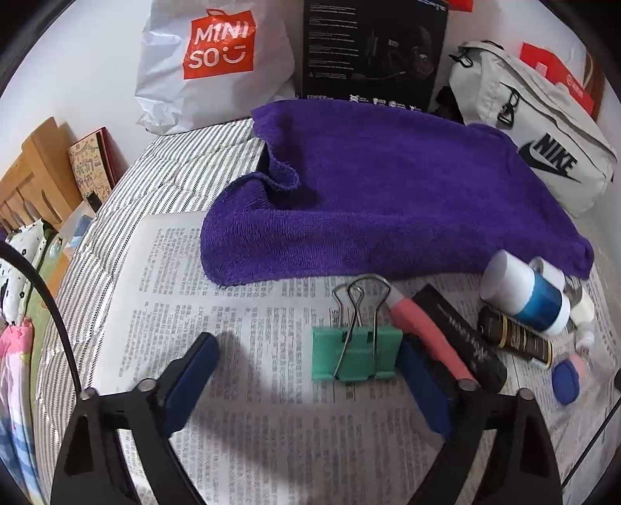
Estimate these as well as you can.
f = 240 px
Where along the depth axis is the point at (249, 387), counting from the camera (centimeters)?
I'd estimate 10.4 cm.
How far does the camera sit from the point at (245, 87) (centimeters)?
22.6 cm, roughly.
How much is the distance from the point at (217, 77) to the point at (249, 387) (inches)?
Estimated: 12.2 in.
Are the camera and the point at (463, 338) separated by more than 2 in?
Yes.
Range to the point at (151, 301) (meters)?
It's about 0.127 m away.
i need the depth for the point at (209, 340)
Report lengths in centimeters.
Roughly 10.2 cm from the viewpoint.
